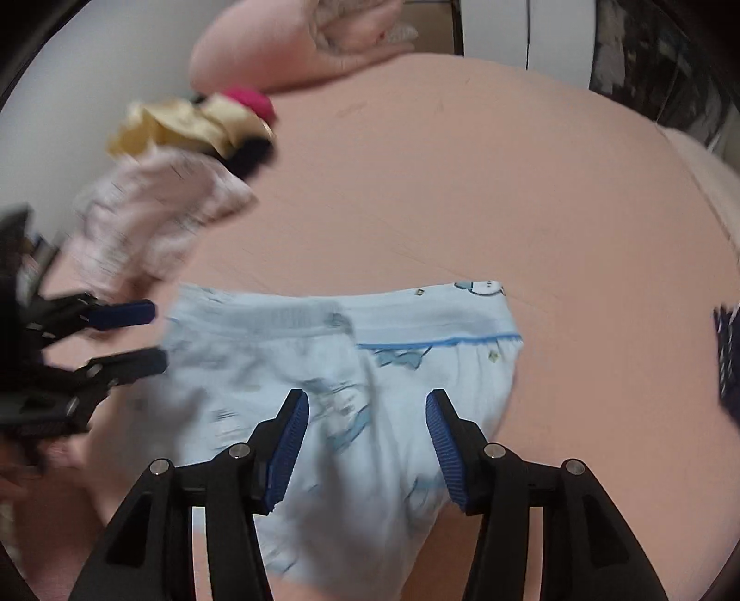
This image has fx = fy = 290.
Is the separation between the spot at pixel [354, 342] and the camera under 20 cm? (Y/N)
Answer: Y
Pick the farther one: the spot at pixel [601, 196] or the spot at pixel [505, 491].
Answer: The spot at pixel [601, 196] is deeper.
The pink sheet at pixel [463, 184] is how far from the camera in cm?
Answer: 19.7 cm.
